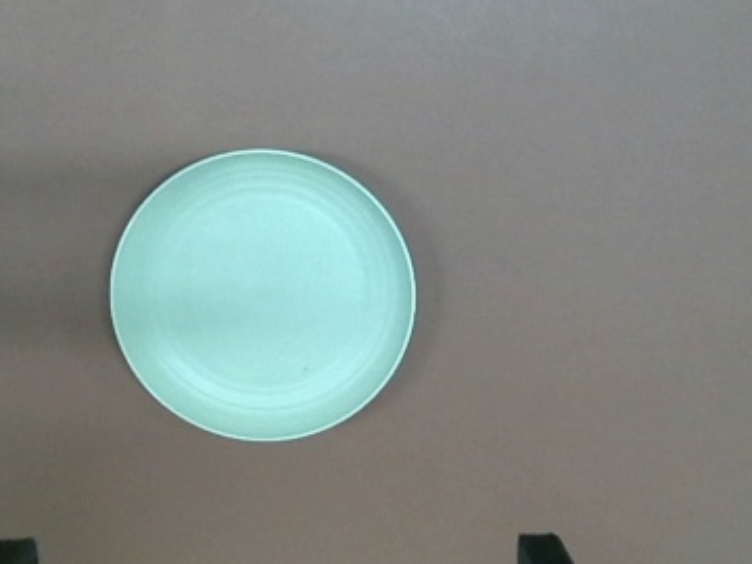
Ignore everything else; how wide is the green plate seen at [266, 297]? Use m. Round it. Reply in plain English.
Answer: The green plate seen at [266, 297] is approximately 0.23 meters in width.
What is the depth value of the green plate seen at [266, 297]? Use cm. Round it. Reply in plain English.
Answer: The estimated depth of the green plate seen at [266, 297] from the camera is 61 centimeters.
